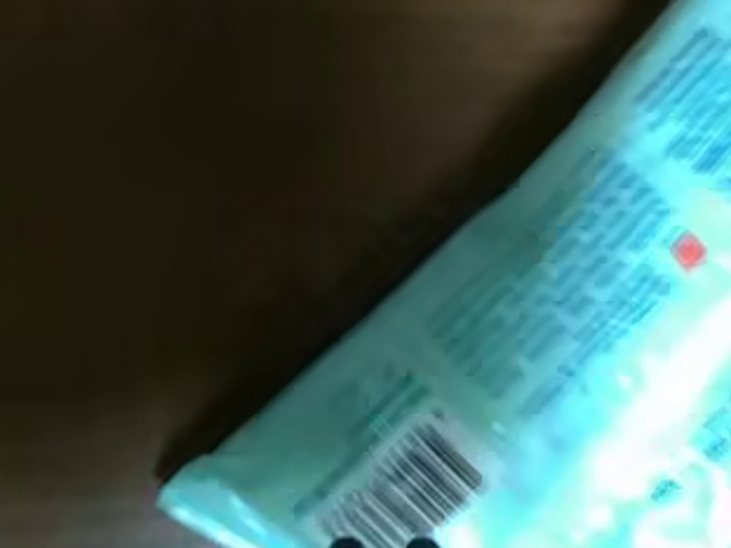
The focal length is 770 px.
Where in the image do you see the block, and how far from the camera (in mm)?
not in this picture
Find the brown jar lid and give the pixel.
not in frame
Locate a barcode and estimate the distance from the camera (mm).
[417, 483], 115 millimeters
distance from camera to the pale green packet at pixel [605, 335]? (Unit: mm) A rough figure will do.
115
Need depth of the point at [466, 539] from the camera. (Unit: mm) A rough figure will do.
116
